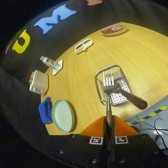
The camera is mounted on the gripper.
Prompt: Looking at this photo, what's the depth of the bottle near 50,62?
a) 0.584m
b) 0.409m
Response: a)

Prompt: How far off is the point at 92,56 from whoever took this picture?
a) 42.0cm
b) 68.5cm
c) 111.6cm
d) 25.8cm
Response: a)

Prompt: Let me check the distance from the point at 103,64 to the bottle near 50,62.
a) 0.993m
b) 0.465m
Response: b)

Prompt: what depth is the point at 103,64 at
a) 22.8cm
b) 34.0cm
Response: b)

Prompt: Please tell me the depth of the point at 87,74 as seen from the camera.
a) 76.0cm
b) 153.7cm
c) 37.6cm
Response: c)

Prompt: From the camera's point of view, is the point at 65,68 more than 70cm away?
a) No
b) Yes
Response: a)

